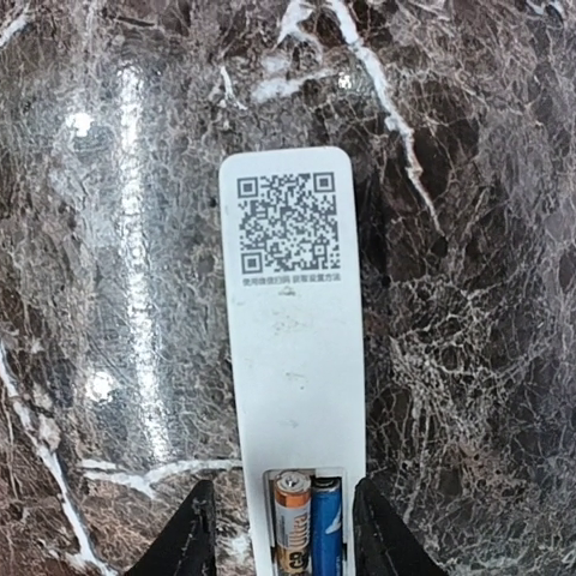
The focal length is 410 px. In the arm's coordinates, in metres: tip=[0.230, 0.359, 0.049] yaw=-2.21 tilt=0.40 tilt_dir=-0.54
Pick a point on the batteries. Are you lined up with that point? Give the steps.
Batteries: at (306, 527)
Where the gripper would land: (285, 481)
Error right in the picture ≈ 0.006 m
Error up in the picture ≈ -0.018 m
Picture right, in the arm's axes = (cos(yaw), sin(yaw)) = (cos(-2.21), sin(-2.21)) = (-0.597, -0.803)
Picture up, in the arm's axes = (-sin(yaw), cos(yaw)) = (0.803, -0.597)
Move = error right × picture right + error up × picture up = 0.006 × (-0.597, -0.803) + (-0.018) × (0.803, -0.597) = (-0.018, 0.006) m
Goal = tip + move = (0.230, 0.359) + (-0.018, 0.006) = (0.212, 0.365) m
Distance to move = √((-0.018)² + 0.006²) = 0.019 m
Lined up (within 0.02 m)? 0.019 < 0.02, so yes
